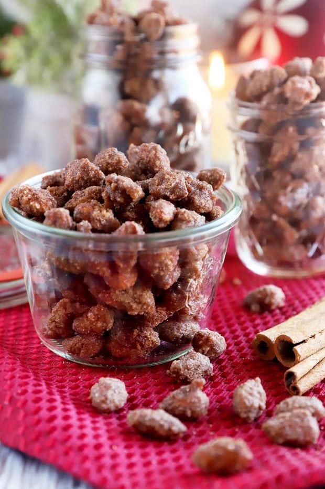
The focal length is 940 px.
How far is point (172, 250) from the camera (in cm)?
42.0
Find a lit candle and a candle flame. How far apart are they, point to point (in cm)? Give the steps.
Lit candle: at (220, 99), depth ~ 68.3 cm
Candle flame: at (216, 71), depth ~ 67.7 cm
Offset in the image plane ~ 2.0 cm
Depth offset = 68.3 - 67.7 = 0.6 cm
Total distance = sqrt(offset in the image plane**2 + depth offset**2) = sqrt(2.0**2 + 0.6**2) = 2.1 cm
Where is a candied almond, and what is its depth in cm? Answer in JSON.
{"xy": [223, 456], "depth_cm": 37.7}
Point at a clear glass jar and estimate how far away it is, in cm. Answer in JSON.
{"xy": [144, 95], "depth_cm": 55.5}
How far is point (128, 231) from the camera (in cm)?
41.5
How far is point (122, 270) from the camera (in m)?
0.41
